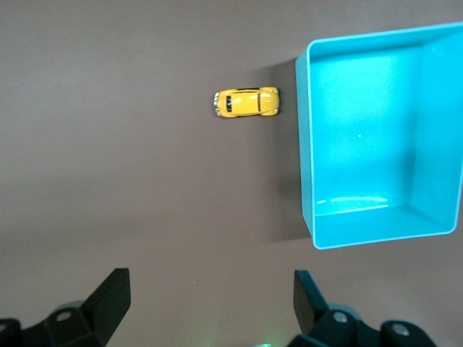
The remaining forward travel before the fingers are even with the yellow beetle car is 0.311 meters.
Before approaching the yellow beetle car, the arm must first move 0.013 meters right and 0.142 meters up.
